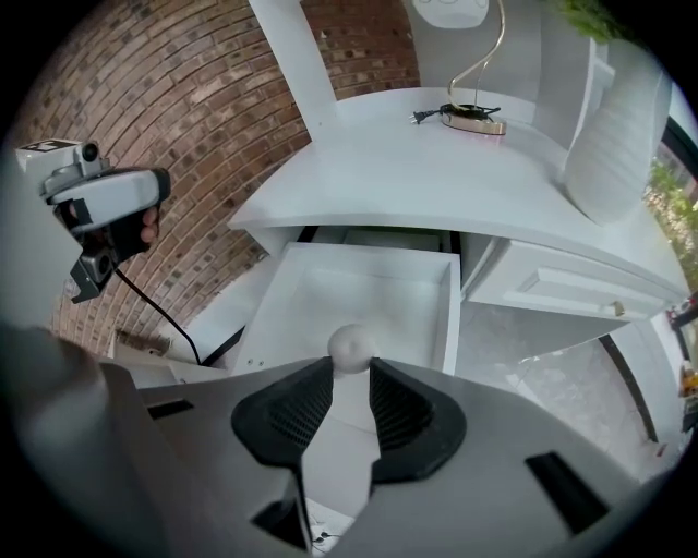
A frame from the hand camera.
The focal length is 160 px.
[INFO] small white ball pixel: (351, 348)
[INFO] lens-to-point (323, 206) distance: 183 millimeters
[INFO] point (479, 197) z distance from camera: 131 millimeters
